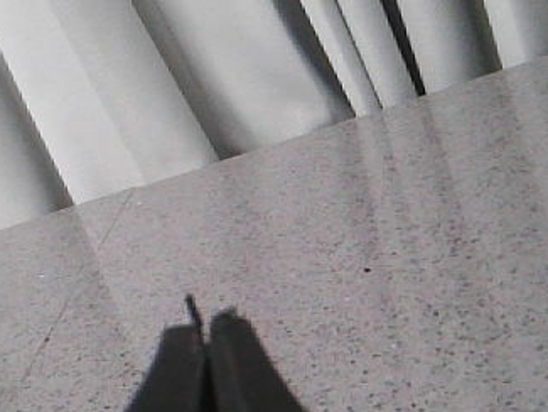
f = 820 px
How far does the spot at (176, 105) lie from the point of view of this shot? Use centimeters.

66.6

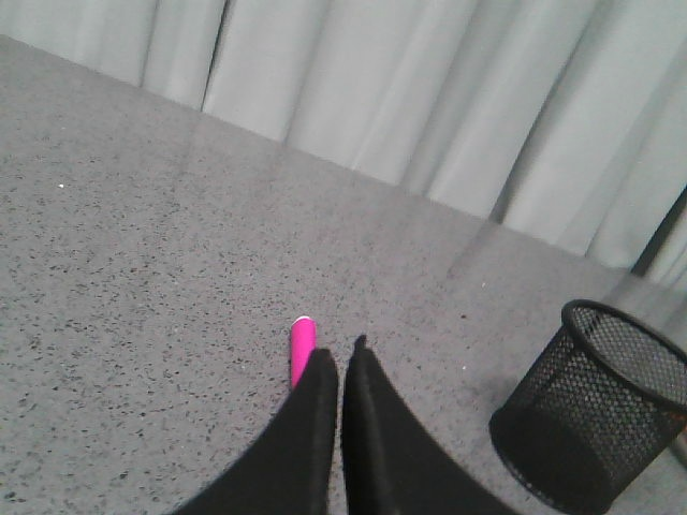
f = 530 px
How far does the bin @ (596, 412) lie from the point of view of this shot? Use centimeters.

28.4

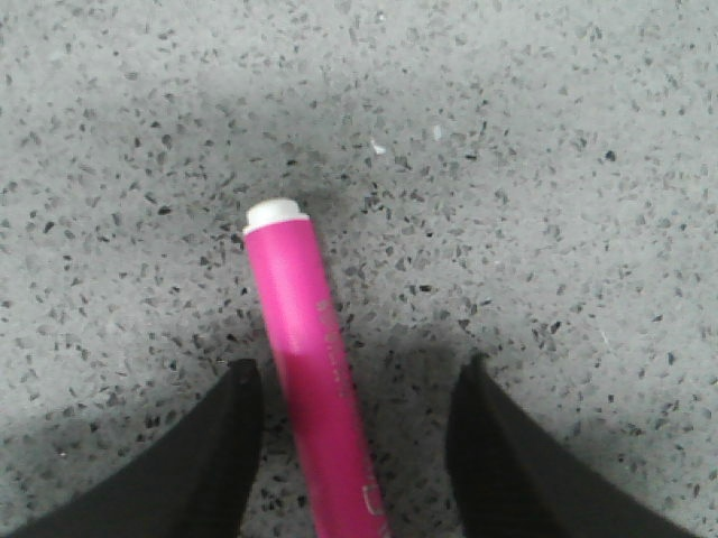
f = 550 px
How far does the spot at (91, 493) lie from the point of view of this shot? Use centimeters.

6.9

